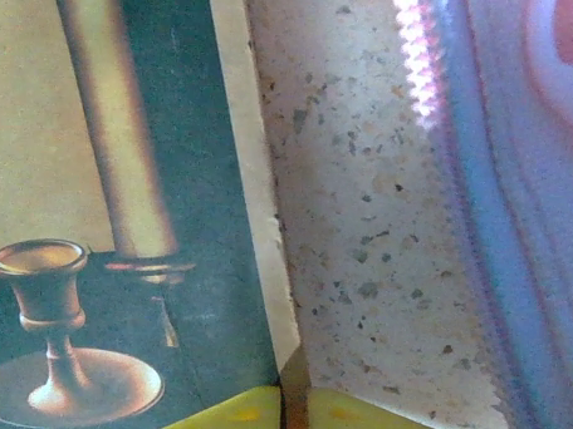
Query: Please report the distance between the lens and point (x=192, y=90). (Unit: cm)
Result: 9.0 cm
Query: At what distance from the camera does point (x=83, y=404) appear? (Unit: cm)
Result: 10.3 cm
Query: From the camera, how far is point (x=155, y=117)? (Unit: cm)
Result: 9.0 cm
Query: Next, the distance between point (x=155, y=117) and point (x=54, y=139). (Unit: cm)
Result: 1.9 cm
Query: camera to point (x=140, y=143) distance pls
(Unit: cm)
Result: 9.1 cm
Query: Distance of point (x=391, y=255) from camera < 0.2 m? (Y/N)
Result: Y
